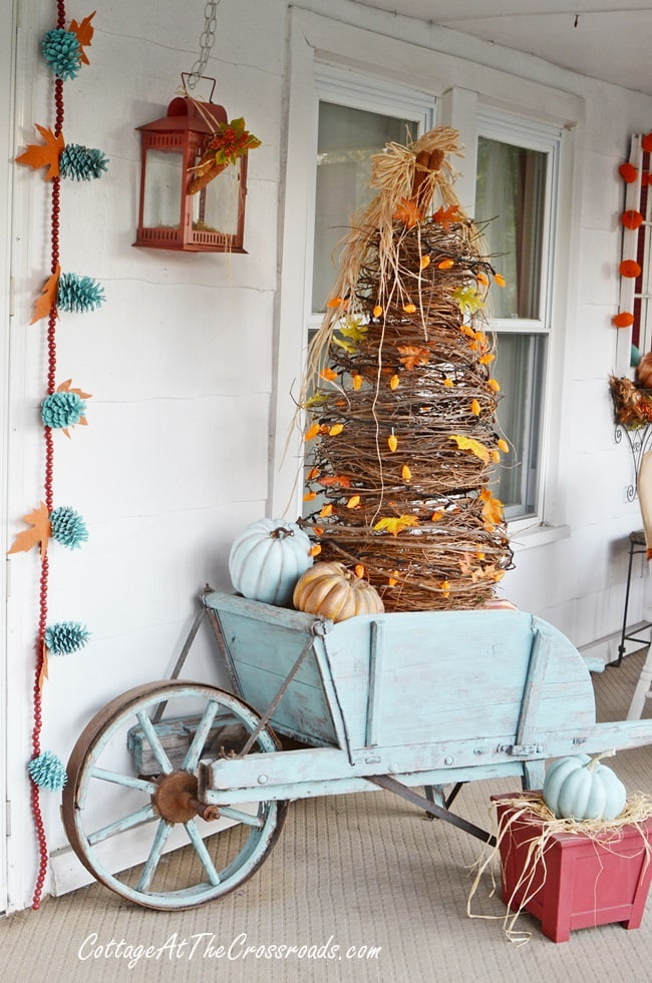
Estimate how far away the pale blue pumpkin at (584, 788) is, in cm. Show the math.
Endpoints: (542, 789), (625, 789)
Real size ≈ 19.1 cm
Size in the image = 625 - 542 = 83 px
Focal length ≈ 1120 px
Depth = focal length * real size / size in the image = 1120 * 19.1 / 83 = 257.7 cm
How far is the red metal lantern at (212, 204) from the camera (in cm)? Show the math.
Endpoints: (188, 95), (188, 253)
Real size ≈ 35.9 cm
Size in the image = 253 - 95 = 158 px
Depth = focal length * real size / size in the image = 1120 * 35.9 / 158 = 254.5 cm
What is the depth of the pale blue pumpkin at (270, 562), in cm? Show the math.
Endpoints: (269, 518), (269, 604)
Real size ≈ 20.7 cm
Size in the image = 604 - 518 = 86 px
Depth = focal length * real size / size in the image = 1120 * 20.7 / 86 = 269.6 cm
